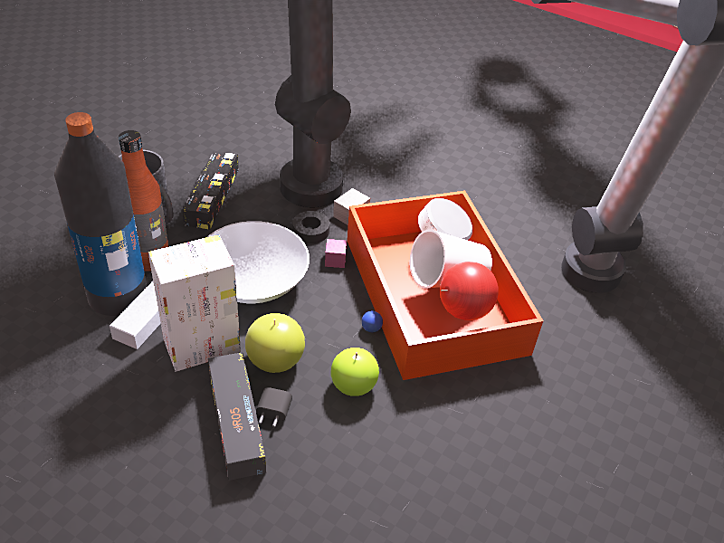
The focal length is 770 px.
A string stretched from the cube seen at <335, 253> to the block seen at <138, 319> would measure 0.32 m.
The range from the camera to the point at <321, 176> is 1.33 m.
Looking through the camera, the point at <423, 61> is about 1.74 m away.
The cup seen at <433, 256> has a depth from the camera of 1.19 m.
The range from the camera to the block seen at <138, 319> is 1.09 m.
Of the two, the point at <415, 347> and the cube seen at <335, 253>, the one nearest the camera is the point at <415, 347>.
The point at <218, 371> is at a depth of 1.03 m.
